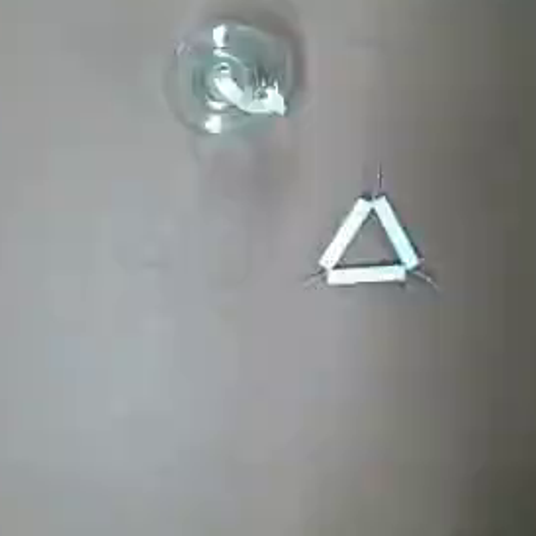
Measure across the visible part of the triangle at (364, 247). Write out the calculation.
Actual size ≈ 6.3 cm
Opposite edges: (324, 270), (401, 228)
Apparent size = √((401 - 324)² + (270 - 228)²) = 88 px
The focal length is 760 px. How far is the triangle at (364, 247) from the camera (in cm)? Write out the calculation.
Distance = focal length · actual size / apparent size = 760 · 6.3 / 88 = 54.4 cm
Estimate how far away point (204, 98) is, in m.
0.529
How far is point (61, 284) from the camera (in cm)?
56.3
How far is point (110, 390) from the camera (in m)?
0.581
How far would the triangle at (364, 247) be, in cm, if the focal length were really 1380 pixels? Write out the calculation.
Distance = focal length · actual size / apparent size = 1380 · 6.3 / 88 = 98.8 cm
